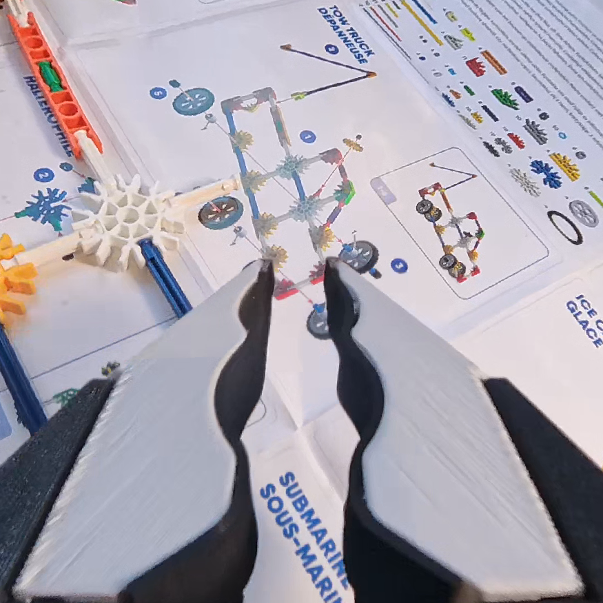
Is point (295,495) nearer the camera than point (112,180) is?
Yes

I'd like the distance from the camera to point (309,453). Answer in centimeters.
17.2 cm

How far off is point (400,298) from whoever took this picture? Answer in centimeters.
20.9 cm

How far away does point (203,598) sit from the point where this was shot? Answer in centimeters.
6.9 cm

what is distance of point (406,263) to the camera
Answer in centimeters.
21.8 cm

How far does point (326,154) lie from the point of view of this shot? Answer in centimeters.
23.9 cm

